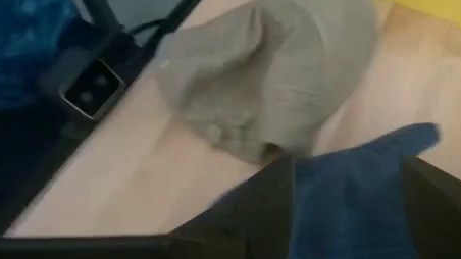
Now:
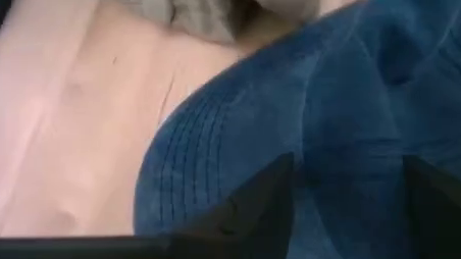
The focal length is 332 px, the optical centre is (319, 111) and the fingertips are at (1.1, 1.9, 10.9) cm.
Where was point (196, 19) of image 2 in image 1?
[236, 144]
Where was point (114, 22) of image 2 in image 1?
[179, 134]
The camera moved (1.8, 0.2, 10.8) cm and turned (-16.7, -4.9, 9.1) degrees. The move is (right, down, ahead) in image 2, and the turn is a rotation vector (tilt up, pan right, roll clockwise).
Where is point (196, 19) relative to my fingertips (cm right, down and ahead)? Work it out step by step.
In image 1: (236, 144)
Lens distortion: small
Corrected for the turn = (236, 144) rotated by (16.7, 4.9, -9.1) degrees = (264, 57)
Parallax in x = 264 − 196 = 68 px
Pixels from centre = 264 − 319 = -55 px
Depth = (focal length × move right − pixels from centre × move ahead) ÷ parallax = (332 × 1.8 − (-55) × 10.8) ÷ 68 = (597.6 − (-594)) ÷ 68 = 1191.6 ÷ 68 = 17.5 cm
Right of the camera = (x − centre x) × depth ÷ focal length = (196 − 319) × 17.5 ÷ 332 = -6.5 cm
Down from the camera = (y − centre y) × depth ÷ focal length = (19 − 111) × 17.5 ÷ 332 = -4.8 cm
From the fingertips = (right, down, depth) − fingertips = (-6.5, -4.8, 17.5) − (1.1, 1.9, 10.9) = (-7.6, -6.7, 6.6) cm
Between the fingers? no
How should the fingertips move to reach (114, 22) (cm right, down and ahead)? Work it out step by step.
In image 1: (179, 134)
Lens distortion: small
Corrected for the turn = (179, 134) rotated by (16.7, 4.9, -9.1) degrees = (207, 57)
Parallax in x = 207 − 114 = 93 px
Pixels from centre = 207 − 319 = -112 px
Depth = (focal length × move right − pixels from centre × move ahead) ÷ parallax = (332 × 1.8 − (-112) × 10.8) ÷ 93 = (597.6 − (-1209.6)) ÷ 93 = 1807.2 ÷ 93 = 19.4 cm
Right of the camera ≈ -12.1 cm
Down from the camera ≈ -5.3 cm
From the fingertips = (right, down, depth) − fingertips = (-12.1, -5.3, 19.4) − (1.1, 1.9, 10.9) = (-13.2, -7.2, 8.5) cm
Between the fingers? no
